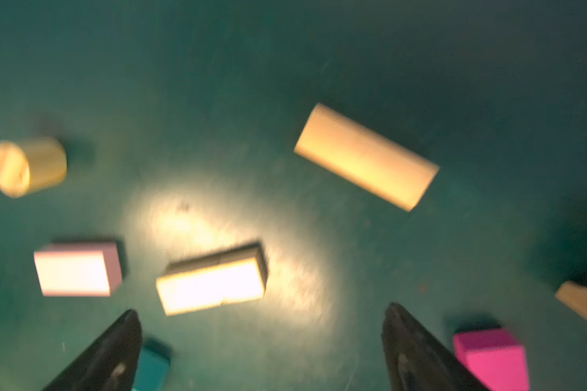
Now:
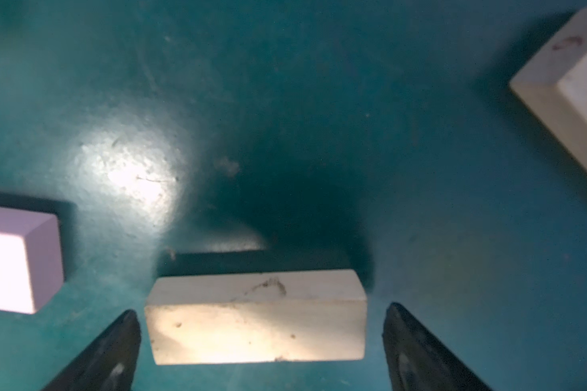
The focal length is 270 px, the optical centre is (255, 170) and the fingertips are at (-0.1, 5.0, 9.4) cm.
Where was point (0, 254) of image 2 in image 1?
[93, 265]
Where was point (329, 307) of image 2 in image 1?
[239, 266]
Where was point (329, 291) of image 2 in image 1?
[240, 259]
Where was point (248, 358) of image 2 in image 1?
[207, 302]
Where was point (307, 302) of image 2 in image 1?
[228, 265]
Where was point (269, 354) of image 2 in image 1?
[218, 299]
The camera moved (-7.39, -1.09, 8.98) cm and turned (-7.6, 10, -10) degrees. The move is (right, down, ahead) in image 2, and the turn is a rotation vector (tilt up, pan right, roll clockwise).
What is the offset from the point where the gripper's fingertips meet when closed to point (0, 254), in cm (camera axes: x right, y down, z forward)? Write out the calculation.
Match in image 1: (93, 265)
Lens distortion: small, but non-square pixels can throw off triangulation
Depth ≈ 8.6 cm
Right of the camera ≈ -8.2 cm
Down from the camera ≈ 2.5 cm
From the fingertips = (right, down, depth) - fingertips = (-8.2, 2.5, 8.6) - (-0.1, 5.0, 9.4) = (-8.1, -2.5, -0.8) cm
Would the fingertips close on that exact spot? no
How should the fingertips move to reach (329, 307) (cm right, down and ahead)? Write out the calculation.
Match in image 1: (239, 266)
Lens distortion: small
With the camera's turn undone = (239, 266) rotated by (7.6, -10, 10) degrees = (179, 221)
Parallax in x = 179 - 329 = -150 px
Pixels from centre = 179 - 255 = -76 px
Depth = (focal length · move right - pixels from centre · move ahead) / parallax = (270 · (-7.39) - (-76) · 8.98) / (-150) = (-1995.3 - (-682.48)) / (-150) = -1312.82 / (-150) = 8.8 cm
Right of the camera ≈ 2.4 cm
Down from the camera ≈ 4.2 cm
From the fingertips = (right, down, depth) - fingertips = (2.4, 4.2, 8.8) - (-0.1, 5.0, 9.4) = (2.5, -0.8, -0.6) cm
Would the fingertips close on that exact spot? maybe
